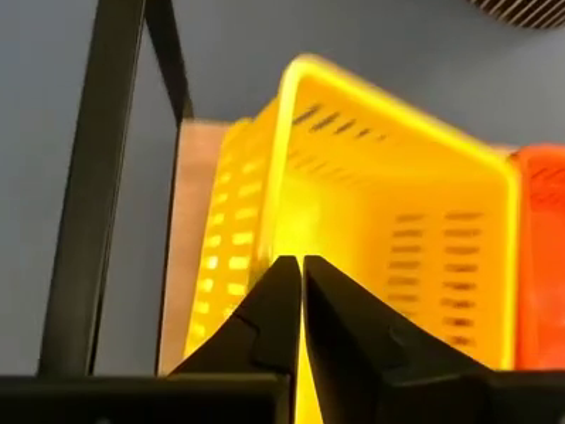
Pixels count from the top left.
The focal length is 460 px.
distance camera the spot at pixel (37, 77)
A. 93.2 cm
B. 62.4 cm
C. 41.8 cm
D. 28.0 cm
D
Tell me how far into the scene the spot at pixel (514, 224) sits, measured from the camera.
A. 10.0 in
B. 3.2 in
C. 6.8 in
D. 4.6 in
C
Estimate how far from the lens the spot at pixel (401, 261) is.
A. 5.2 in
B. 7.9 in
B
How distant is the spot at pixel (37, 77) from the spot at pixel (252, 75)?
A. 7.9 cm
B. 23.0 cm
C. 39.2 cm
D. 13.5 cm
D
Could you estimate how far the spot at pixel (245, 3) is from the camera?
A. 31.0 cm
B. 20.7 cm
A
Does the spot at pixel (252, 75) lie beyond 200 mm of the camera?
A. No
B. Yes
B
